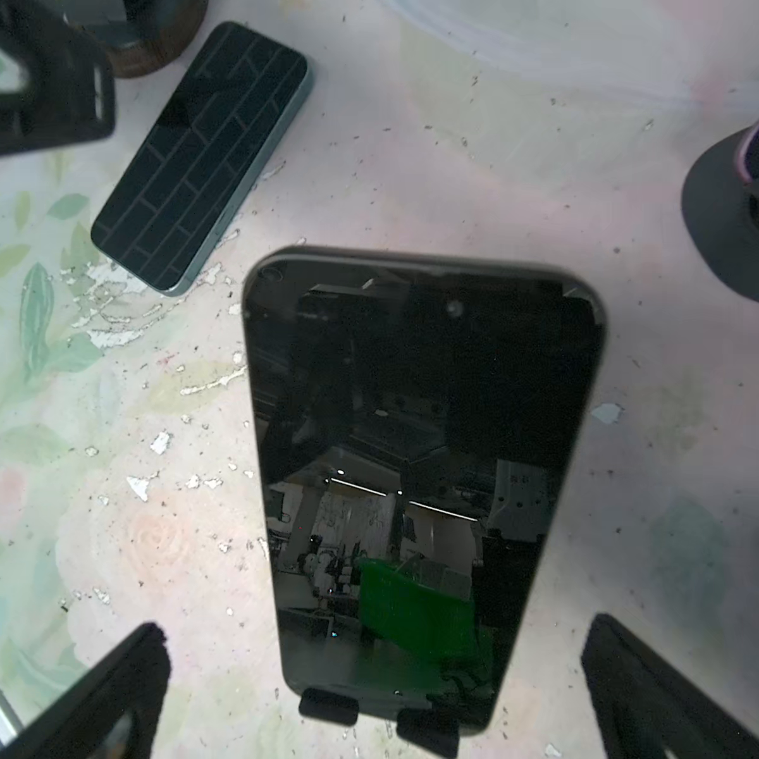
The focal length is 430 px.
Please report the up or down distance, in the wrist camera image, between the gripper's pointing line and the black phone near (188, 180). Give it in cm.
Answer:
up by 8.1
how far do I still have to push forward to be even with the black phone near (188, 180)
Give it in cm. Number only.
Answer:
20.7
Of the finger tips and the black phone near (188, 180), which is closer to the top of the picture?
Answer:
the black phone near (188, 180)
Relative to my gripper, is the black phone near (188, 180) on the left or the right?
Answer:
left
